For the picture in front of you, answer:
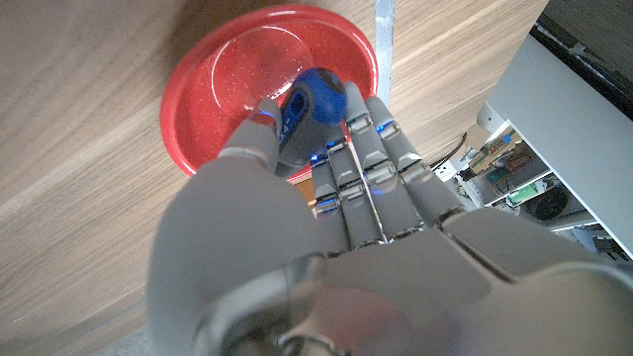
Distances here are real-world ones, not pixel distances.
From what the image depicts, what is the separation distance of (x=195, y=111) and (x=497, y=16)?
1.095ft

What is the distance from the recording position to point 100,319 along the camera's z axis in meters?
0.535

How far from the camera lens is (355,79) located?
183 mm

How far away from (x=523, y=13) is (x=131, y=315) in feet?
3.306

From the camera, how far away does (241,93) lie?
0.192 m

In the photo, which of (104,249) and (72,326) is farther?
(72,326)

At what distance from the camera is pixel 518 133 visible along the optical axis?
4.179 feet

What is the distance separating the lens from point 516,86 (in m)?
1.296

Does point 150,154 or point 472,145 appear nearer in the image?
point 150,154

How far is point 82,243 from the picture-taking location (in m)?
0.273

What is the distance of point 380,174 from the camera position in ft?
0.345

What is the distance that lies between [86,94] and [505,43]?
456 mm

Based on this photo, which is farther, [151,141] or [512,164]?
[512,164]

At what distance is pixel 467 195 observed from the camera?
2082 millimetres

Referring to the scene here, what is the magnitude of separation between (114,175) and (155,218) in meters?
0.098

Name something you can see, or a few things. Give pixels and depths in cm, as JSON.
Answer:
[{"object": "red bowl", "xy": [237, 89], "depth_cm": 18.7}]

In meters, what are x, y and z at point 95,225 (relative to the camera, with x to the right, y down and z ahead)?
(-0.260, 0.040, 0.256)

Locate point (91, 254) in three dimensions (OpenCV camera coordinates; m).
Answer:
(-0.309, 0.083, 0.300)
